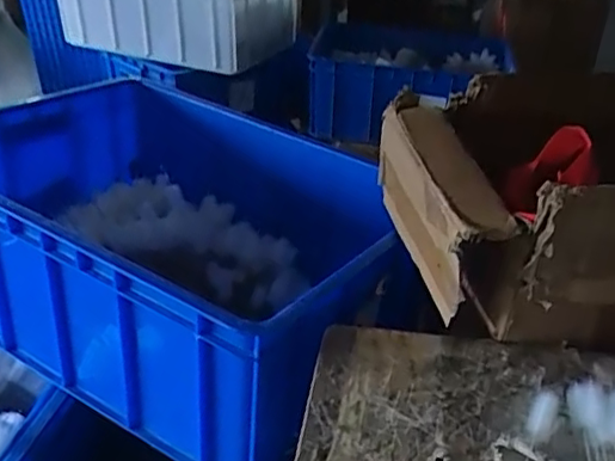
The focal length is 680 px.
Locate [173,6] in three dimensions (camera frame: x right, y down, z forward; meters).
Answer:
(-0.357, -0.605, 1.916)

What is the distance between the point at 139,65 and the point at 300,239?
122.7cm

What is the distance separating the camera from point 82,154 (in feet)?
3.904

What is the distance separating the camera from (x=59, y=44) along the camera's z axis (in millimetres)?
2292

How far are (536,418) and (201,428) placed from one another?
0.359 metres

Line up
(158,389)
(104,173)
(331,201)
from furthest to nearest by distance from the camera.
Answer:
(104,173) > (331,201) > (158,389)

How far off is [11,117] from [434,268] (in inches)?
25.99

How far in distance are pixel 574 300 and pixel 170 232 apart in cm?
56.6

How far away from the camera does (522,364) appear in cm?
62.3

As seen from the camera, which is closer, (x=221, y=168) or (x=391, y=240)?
(x=391, y=240)

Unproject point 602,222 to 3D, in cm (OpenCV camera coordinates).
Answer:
(24.4, -0.7, 54.1)

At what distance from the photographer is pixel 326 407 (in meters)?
0.576

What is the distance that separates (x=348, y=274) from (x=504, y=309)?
0.545 ft

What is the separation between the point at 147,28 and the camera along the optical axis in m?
1.991

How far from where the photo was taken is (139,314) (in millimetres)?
707

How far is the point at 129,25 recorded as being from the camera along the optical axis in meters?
2.020

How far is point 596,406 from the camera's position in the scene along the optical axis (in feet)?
1.791

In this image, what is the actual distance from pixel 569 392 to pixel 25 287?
24.29 inches

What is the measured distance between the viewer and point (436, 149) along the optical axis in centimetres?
66.0

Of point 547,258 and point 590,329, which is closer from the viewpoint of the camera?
point 547,258

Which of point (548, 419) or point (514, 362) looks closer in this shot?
point (548, 419)

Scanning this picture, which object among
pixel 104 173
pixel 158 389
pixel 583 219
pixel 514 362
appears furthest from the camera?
pixel 104 173

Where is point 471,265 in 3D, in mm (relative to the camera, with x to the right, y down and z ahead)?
(162, 35, 661)
